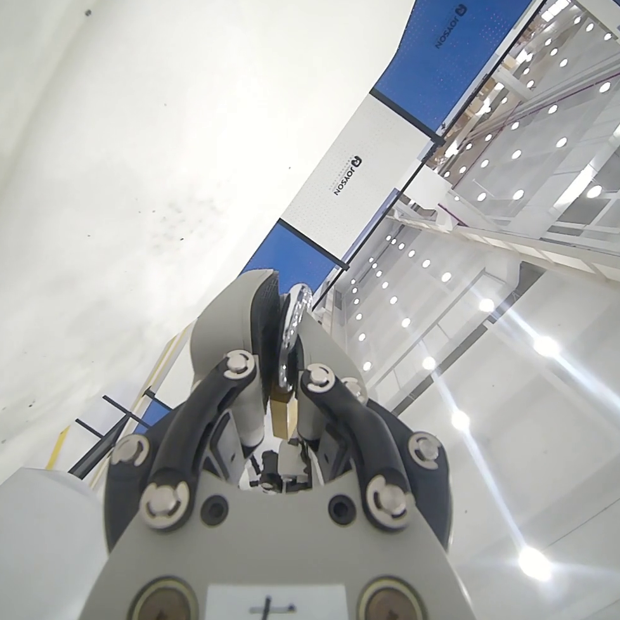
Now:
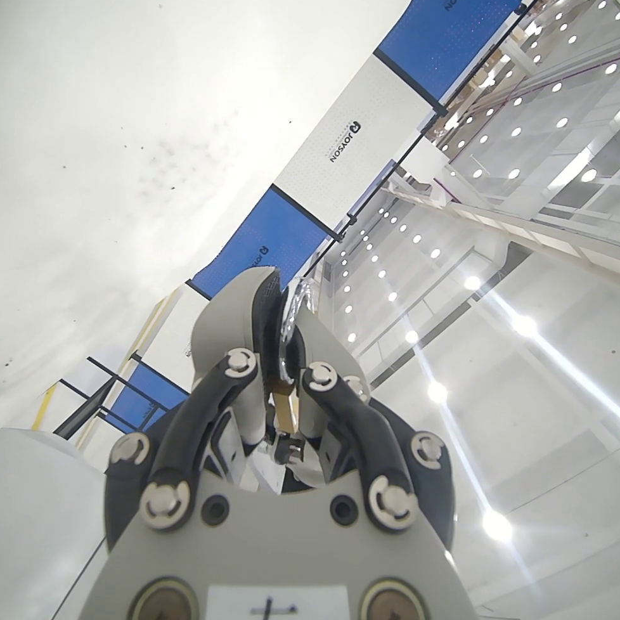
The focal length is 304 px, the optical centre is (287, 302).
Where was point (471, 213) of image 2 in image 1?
[478, 236]
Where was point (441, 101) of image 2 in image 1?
[438, 132]
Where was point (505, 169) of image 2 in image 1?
[509, 191]
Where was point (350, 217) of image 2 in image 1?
[357, 245]
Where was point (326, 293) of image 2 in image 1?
[338, 322]
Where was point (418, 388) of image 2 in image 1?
[440, 416]
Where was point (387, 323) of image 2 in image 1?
[402, 350]
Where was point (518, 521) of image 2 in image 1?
[557, 557]
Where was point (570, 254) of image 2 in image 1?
[584, 270]
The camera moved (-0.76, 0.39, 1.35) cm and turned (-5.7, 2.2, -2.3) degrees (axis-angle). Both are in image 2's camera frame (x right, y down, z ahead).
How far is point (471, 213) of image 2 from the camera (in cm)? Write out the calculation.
Match in image 1: (478, 236)
Lens distortion: small
With the camera's turn undone = (478, 236) rotated by (5.7, -2.2, 2.3) degrees = (470, 213)
Parallax in x = 470 − 471 = -1 px, too small to triangulate
Estimated depth ≈ 925.3 cm
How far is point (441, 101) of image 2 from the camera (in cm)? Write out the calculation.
Match in image 1: (438, 132)
Lens distortion: too large to triangulate
Estimated depth ≈ 258.3 cm
